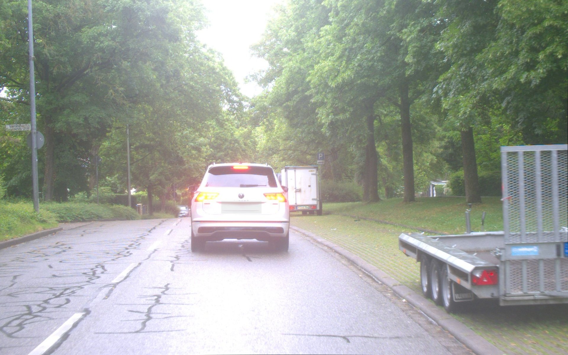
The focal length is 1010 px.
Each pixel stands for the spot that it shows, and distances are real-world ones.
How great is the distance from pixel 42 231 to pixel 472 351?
2056 cm

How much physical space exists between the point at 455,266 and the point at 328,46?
22.5 m

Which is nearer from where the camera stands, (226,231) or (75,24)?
(226,231)

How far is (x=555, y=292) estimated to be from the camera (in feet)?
29.2

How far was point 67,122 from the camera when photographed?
45.9 meters

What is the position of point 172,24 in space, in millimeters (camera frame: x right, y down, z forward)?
(-4819, -6568, 44787)

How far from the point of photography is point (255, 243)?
57.9ft

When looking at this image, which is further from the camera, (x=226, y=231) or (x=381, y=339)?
(x=226, y=231)

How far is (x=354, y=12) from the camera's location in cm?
2860

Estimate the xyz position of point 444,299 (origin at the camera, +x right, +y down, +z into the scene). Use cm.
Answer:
(172, 133, 1076)

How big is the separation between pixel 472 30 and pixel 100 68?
27830 mm

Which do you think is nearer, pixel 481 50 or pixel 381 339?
pixel 381 339

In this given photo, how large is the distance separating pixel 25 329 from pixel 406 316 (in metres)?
3.78

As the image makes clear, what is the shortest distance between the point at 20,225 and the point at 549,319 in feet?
64.4

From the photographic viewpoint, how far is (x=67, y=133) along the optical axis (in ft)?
159

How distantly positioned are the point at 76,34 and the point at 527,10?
29382 mm

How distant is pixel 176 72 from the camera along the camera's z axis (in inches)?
1804

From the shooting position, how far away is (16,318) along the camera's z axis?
10.5 metres

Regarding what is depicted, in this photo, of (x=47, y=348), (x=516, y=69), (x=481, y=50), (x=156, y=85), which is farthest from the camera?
(x=156, y=85)

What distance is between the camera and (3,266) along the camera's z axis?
17249 mm

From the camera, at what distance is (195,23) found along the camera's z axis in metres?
55.0

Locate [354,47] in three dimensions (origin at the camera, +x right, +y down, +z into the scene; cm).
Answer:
(203, -351, 2843)

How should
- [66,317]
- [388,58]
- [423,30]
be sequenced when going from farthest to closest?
[388,58] → [423,30] → [66,317]
